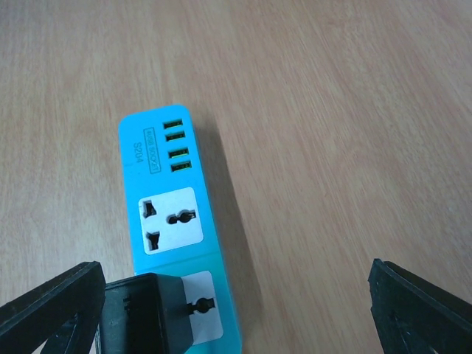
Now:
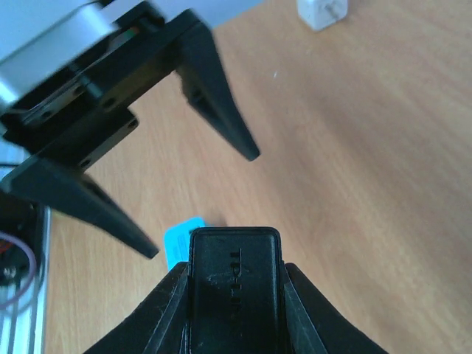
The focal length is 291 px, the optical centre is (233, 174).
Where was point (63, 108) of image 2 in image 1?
out of view
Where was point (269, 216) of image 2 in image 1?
[280, 130]
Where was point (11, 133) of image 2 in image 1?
moved
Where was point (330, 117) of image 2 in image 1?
[379, 21]
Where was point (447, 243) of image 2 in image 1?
out of view
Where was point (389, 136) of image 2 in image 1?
[451, 63]
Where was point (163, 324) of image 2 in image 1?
on the gripper
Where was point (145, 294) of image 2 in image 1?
[72, 206]
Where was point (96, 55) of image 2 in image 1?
out of view
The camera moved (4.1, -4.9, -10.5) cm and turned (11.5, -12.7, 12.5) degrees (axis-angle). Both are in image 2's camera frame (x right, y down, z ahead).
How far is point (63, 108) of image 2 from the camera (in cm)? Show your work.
Same point in image 1: out of view, so can't triangulate
Estimated depth ≈ 15.1 cm
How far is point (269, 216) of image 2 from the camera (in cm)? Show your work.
Same point in image 1: (280, 130)
Lens distortion: small
With the camera's turn undone = (280, 130) rotated by (-11.5, 12.7, -12.5) degrees = (343, 171)
Shift in x = 343 − 269 = 74 px
Pixels from centre = 343 − 233 = 110 px
Depth = (focal length × move right − pixels from centre × move ahead) ÷ shift = (291 × 4.1 − 110 × (-10.5)) ÷ 74 = (1193.1 − (-1155)) ÷ 74 = 2348.1 ÷ 74 = 31.7 cm
